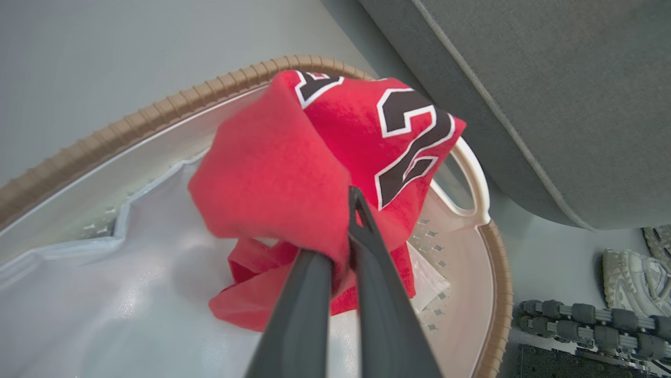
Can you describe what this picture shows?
A dark two-fingered gripper holds a red garment over a pale basket with a tan rim, beside a grey fabric-covered piece of furniture.
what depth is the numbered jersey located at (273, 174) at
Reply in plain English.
Estimated at 9 cm.
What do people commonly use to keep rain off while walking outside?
An umbrella
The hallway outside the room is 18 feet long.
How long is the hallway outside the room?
The hallway is 18 feet long.
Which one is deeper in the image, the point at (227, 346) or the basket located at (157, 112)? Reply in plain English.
The point at (227, 346), by depth.
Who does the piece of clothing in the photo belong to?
The photo can't show who owns it.
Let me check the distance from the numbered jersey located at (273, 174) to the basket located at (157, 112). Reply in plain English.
approx 7 cm
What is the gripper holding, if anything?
The gripper is pinching a piece of red fabric with dark, white-edged markings.
